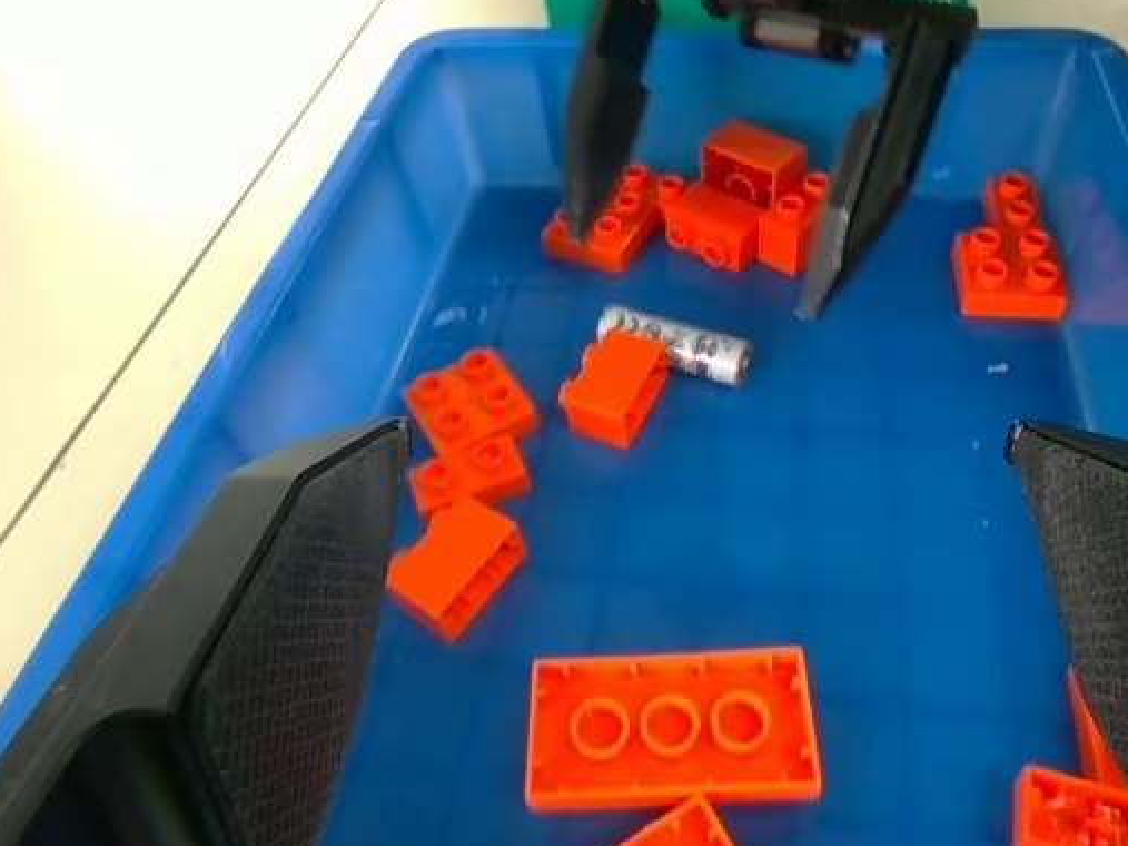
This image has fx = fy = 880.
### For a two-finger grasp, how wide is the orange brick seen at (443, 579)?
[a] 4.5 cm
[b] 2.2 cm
b

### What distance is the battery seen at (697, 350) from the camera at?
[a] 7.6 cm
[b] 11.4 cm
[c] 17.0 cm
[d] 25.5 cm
d

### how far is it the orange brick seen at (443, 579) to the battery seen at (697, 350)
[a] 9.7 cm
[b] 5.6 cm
a

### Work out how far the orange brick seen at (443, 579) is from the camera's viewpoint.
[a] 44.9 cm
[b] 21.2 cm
b

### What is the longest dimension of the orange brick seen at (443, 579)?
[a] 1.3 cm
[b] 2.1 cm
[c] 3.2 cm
c

